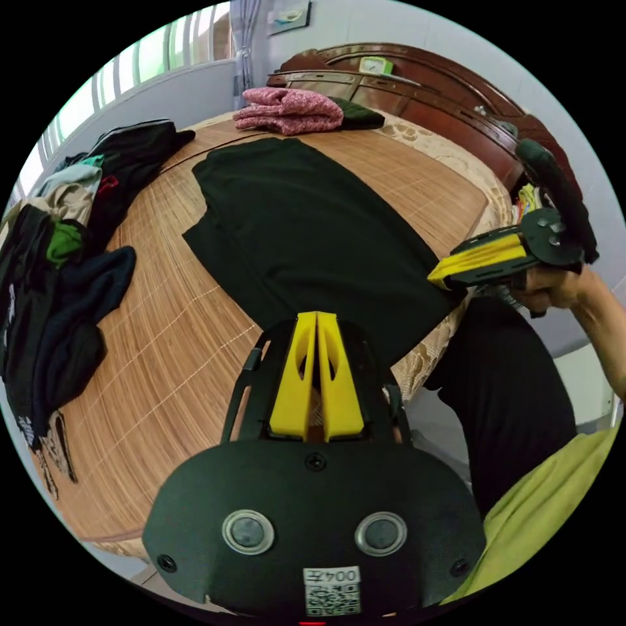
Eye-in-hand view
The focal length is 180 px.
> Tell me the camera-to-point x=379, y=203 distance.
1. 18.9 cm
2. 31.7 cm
2
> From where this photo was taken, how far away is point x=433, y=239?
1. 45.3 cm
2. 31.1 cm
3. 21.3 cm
2
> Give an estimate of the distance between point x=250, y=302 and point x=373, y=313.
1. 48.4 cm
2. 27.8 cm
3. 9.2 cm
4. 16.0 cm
4
